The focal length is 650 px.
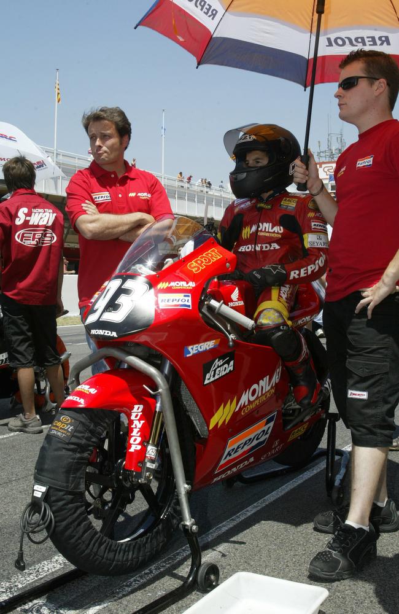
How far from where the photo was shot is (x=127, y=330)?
8.41 feet

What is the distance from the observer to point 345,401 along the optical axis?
3412 mm

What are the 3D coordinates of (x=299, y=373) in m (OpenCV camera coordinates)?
(0.53, 0.35, 3.48)

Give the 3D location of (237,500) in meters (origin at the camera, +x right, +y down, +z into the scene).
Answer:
(0.22, 1.11, 3.74)

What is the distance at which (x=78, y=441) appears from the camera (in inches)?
97.3

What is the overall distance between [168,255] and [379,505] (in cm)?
165

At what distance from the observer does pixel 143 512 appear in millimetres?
3510

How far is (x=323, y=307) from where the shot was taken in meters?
3.61

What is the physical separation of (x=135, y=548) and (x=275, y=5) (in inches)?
129

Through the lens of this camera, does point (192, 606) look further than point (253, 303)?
No

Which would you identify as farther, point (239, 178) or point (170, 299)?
point (239, 178)

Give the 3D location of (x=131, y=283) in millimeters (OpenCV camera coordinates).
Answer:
(-283, -95, 2703)

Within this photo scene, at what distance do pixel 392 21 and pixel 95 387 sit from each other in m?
2.90

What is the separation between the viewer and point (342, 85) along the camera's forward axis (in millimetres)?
3230

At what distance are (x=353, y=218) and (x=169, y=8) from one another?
2.17m

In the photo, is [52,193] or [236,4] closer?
[236,4]

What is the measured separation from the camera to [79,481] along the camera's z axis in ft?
8.01

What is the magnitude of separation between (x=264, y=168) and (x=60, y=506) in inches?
86.7

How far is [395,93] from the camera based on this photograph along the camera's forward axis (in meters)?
3.25

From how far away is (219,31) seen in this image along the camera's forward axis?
4457 millimetres

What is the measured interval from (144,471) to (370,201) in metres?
1.62

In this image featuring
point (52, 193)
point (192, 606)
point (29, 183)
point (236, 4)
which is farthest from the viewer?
point (52, 193)

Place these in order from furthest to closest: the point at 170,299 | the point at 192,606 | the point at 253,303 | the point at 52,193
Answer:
the point at 52,193 > the point at 253,303 > the point at 170,299 > the point at 192,606
